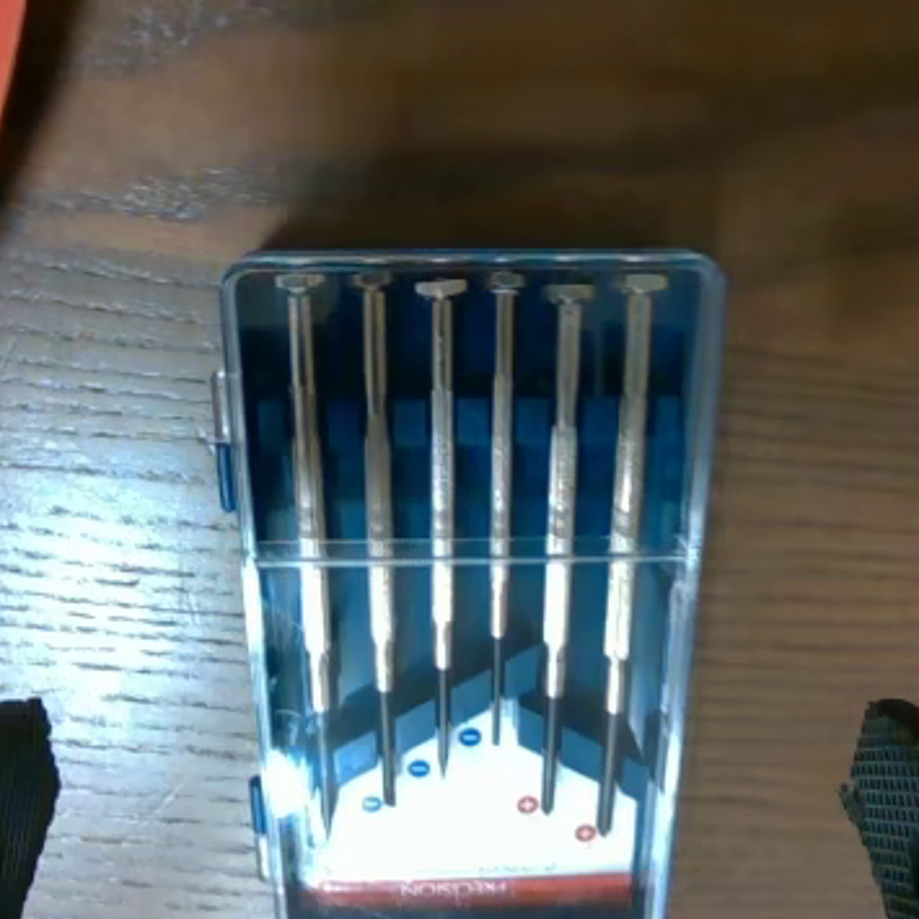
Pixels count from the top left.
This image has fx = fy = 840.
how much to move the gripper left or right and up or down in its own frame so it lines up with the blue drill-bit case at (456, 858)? Right: 0.002 m, then down: 0.065 m
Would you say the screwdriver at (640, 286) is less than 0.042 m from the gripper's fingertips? No
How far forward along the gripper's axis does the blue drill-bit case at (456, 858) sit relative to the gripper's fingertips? About 0.043 m
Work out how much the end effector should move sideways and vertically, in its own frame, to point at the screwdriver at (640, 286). Right: 0.029 m, then up: 0.043 m
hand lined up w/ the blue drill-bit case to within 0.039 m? No
